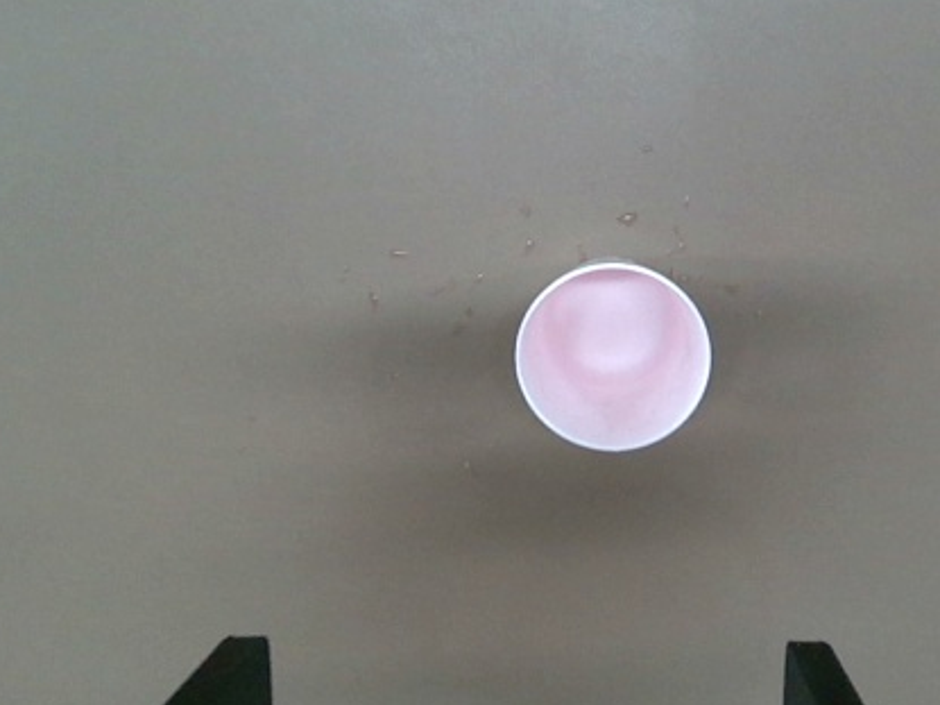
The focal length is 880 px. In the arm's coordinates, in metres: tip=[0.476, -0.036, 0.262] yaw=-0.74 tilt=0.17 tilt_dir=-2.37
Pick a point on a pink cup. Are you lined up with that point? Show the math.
Pink cup: at (617, 359)
Where the gripper would land: (568, 327)
Error right in the image ≈ 0.022 m
Error up in the image ≈ -0.018 m
Image right, in the arm's axes = (cos(yaw), sin(yaw)) = (cos(-0.74), sin(-0.74)) = (0.738, -0.674)
Image up, in the arm's axes = (-sin(yaw), cos(yaw)) = (0.674, 0.738)
Move = error right · image right + error up · image up = 0.022 · (0.738, -0.674) + (-0.018) · (0.674, 0.738) = (0.004, -0.028) m
New position = tip + move = (0.476, -0.036) + (0.004, -0.028) = (0.480, -0.064) m
Distance to move = √(0.004² + (-0.028)²) = 0.028 m
Lined up (within 0.02 m)? 0.028 ≥ 0.02, so no
